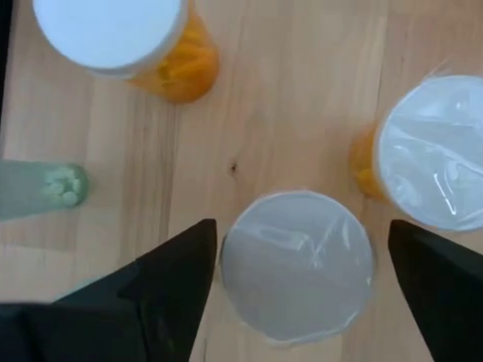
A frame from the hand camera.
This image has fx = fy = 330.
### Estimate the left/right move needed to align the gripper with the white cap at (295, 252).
Looks like 0.5cm to the left.

